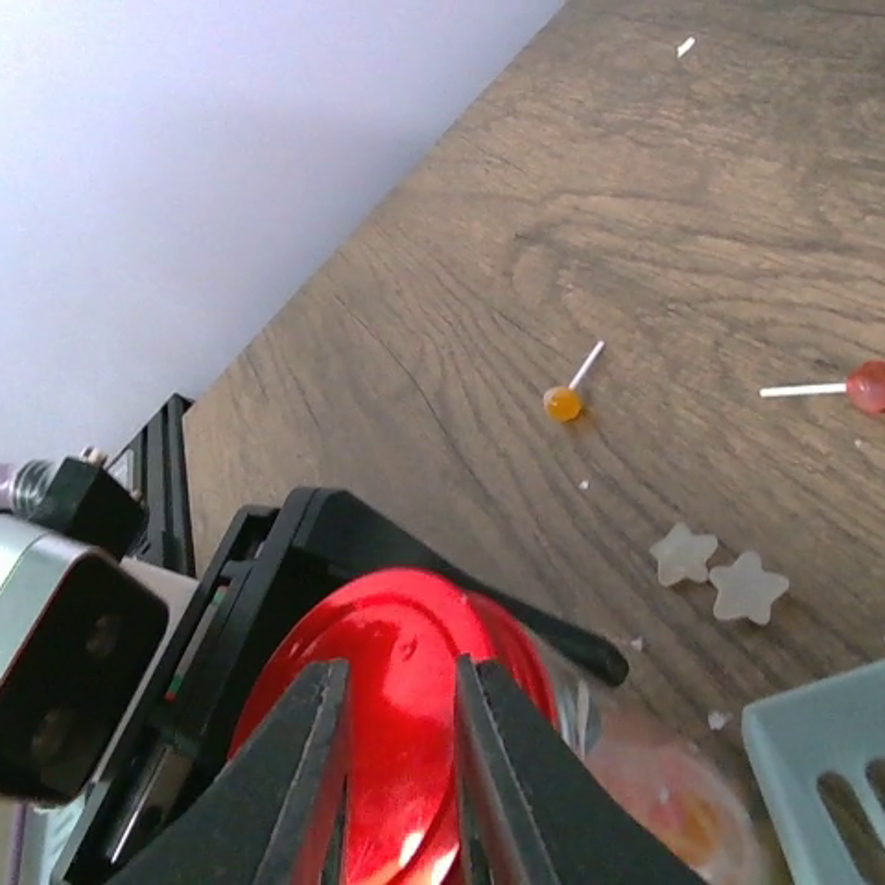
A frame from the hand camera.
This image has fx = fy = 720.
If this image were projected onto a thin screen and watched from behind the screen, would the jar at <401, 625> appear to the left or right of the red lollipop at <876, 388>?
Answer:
right
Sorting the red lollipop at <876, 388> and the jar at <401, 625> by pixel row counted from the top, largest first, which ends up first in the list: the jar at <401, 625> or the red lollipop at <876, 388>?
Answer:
the jar
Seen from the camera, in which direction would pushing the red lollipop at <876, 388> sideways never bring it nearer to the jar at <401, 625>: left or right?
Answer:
right
